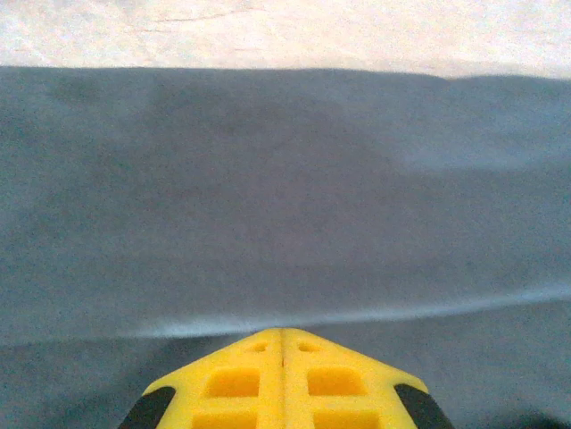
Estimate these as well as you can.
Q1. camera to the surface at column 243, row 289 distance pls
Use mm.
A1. 155

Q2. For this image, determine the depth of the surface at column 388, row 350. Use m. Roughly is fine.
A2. 0.17

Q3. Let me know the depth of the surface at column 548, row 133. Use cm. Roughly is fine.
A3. 16

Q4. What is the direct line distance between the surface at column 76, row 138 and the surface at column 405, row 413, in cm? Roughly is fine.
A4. 15

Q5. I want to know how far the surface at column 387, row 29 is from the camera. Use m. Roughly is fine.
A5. 0.15

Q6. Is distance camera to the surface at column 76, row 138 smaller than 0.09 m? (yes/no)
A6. No

